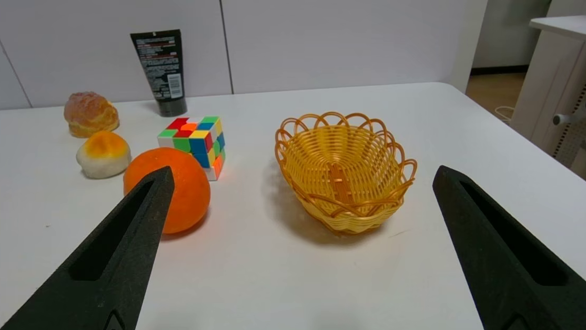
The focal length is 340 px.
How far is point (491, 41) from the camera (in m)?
2.704
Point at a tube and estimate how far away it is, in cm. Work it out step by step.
Location: (157, 43)
Edge pixels: (155, 32), (163, 115)
Apparent size = sqrt((163 - 155)^2 + (115 - 32)^2) = 83 px
True size ≈ 13.2 cm
Distance = focal length * true size / apparent size = 340 * 13.2 / 83 = 54.1 cm
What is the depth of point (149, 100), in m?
0.665
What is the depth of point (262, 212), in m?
0.341
